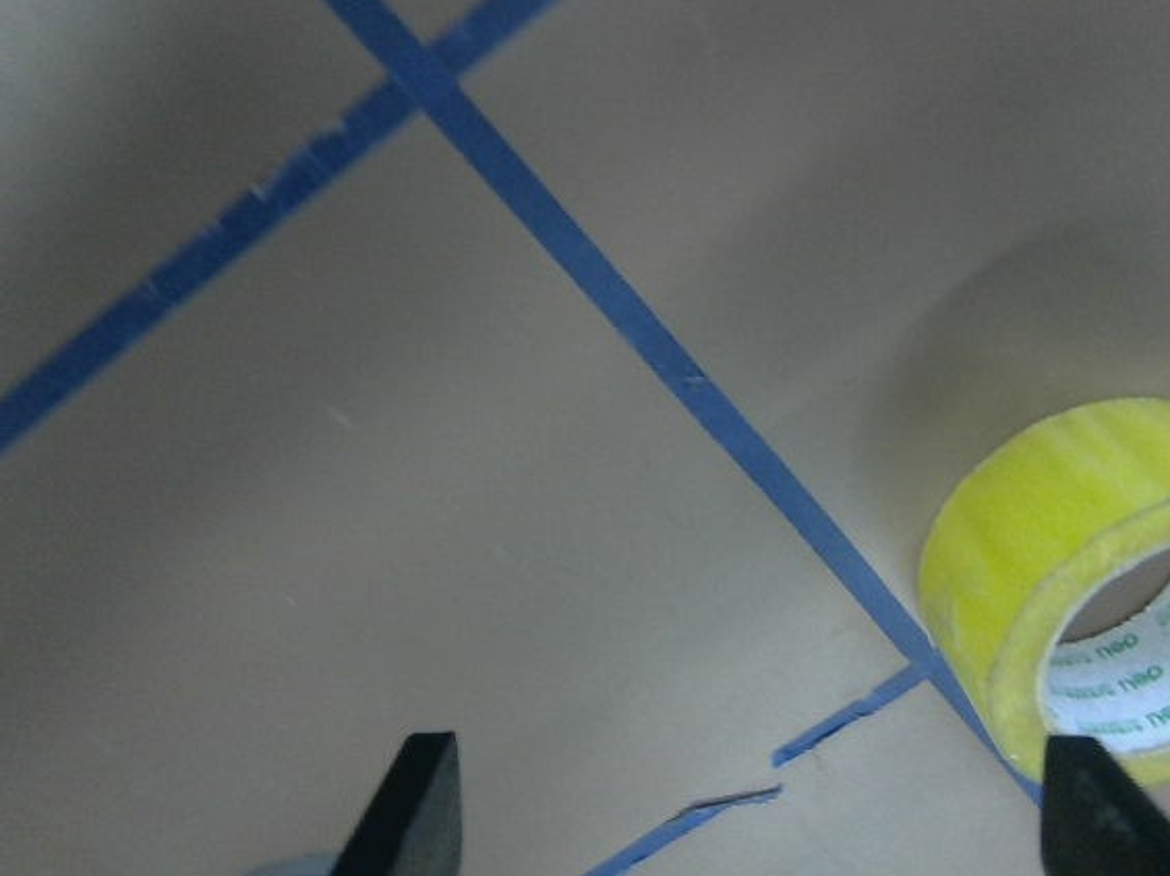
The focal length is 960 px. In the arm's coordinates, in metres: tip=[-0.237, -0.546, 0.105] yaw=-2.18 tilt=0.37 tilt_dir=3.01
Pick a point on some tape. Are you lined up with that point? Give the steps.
Tape: at (1115, 483)
Where the gripper would land: (639, 447)
Error right in the picture ~ 0.117 m
Error up in the picture ~ -0.004 m
Picture right, in the arm's axes = (cos(yaw), sin(yaw)) = (cos(-2.18), sin(-2.18)) = (-0.572, -0.820)
Picture up, in the arm's axes = (-sin(yaw), cos(yaw)) = (0.820, -0.572)
Move = error right * picture right + error up * picture up = 0.117 * (-0.572, -0.820) + (-0.004) * (0.820, -0.572) = (-0.070, -0.094) m
Target = tip + move = (-0.237, -0.546) + (-0.070, -0.094) = (-0.307, -0.640) m
Distance to move = sqrt((-0.070)**2 + (-0.094)**2) = 0.117 m
Lined up (within 0.02 m)? 0.117 >= 0.02, so no
